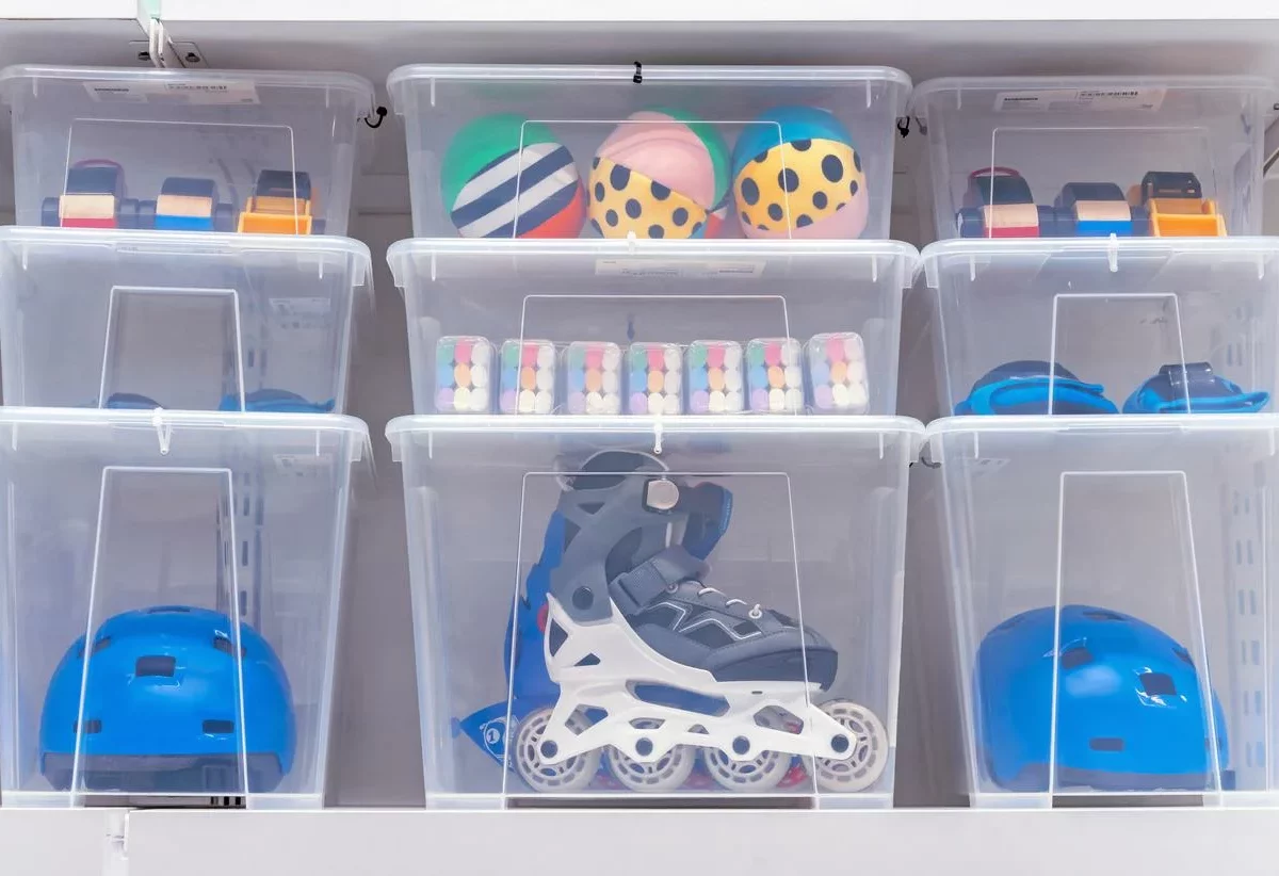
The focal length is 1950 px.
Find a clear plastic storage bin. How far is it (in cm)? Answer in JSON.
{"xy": [654, 606], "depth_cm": 148.1}
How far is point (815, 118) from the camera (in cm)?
154.8
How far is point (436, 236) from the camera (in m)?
1.560
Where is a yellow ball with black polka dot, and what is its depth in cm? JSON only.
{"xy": [799, 178], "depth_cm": 152.9}
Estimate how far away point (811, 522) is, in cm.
151.0
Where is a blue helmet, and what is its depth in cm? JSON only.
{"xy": [167, 708], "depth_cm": 143.2}
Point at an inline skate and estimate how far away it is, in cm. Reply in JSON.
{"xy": [673, 653], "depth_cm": 146.8}
